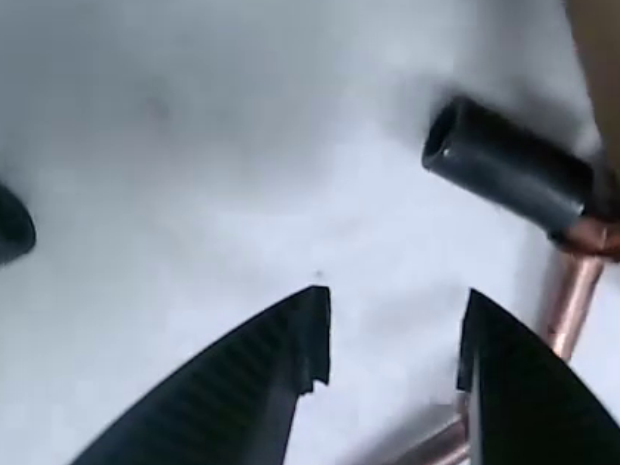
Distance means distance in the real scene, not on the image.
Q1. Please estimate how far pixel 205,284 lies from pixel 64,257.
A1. About 3.3 centimeters

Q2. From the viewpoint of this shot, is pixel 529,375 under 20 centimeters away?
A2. Yes

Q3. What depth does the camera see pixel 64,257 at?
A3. About 16.1 centimeters

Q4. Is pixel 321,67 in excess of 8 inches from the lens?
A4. No

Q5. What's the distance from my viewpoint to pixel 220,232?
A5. About 15.9 centimeters

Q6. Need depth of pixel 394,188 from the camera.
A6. About 15.5 centimeters

